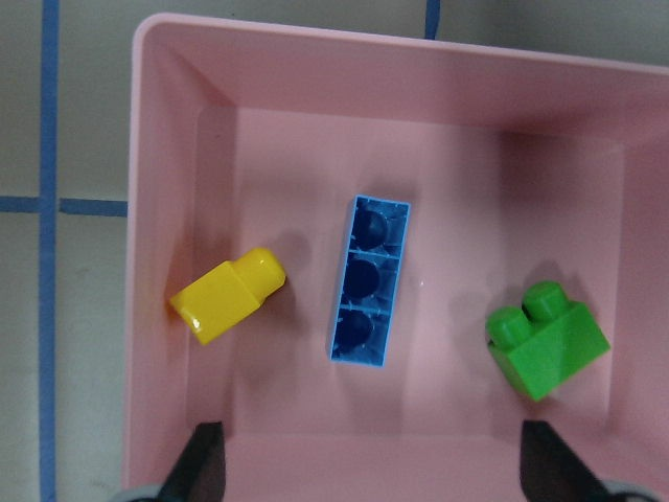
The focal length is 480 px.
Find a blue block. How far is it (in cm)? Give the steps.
Pixel: (377, 227)
Endpoints: (356, 362), (382, 200)
Apparent size = sqrt((382 - 356)^2 + (362 - 200)^2) = 164 px
Real size: about 9.5 cm
Depth = focal length * real size / apparent size = 480 * 9.5 / 164 = 27.8 cm
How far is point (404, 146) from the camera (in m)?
0.33
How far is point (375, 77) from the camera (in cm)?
26.6
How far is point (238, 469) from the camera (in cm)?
28.3
